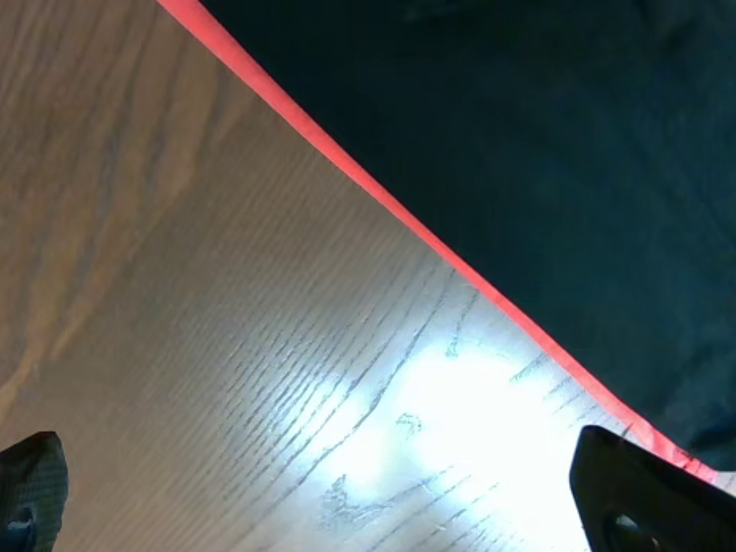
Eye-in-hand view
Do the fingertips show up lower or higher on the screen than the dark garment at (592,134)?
lower

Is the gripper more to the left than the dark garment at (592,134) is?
yes

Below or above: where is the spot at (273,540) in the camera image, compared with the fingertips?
below

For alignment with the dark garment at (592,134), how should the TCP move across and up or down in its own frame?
14.1 centimetres to the right, then 3.2 centimetres up

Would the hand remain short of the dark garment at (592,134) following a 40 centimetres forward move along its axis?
no

